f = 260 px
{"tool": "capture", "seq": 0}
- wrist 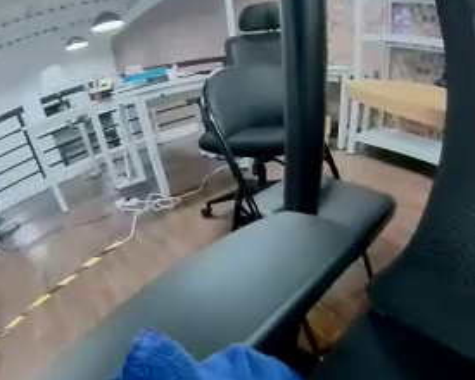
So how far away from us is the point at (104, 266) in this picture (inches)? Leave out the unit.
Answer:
48.2
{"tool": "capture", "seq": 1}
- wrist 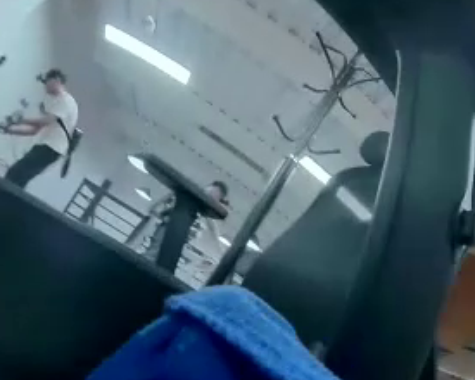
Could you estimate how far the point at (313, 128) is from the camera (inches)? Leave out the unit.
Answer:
36.6
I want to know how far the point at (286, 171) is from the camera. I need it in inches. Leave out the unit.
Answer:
33.7
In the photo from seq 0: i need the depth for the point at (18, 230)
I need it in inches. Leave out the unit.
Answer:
69.5
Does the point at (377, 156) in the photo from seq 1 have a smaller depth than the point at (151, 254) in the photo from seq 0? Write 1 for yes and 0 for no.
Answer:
1
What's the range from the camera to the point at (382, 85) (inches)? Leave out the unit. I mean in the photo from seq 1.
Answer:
92.2
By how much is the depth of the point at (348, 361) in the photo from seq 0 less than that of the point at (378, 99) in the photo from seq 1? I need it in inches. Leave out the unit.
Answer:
85.6
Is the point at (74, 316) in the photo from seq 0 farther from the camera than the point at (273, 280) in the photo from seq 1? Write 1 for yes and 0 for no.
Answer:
1
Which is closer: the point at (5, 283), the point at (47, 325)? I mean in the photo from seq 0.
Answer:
point at (47, 325)
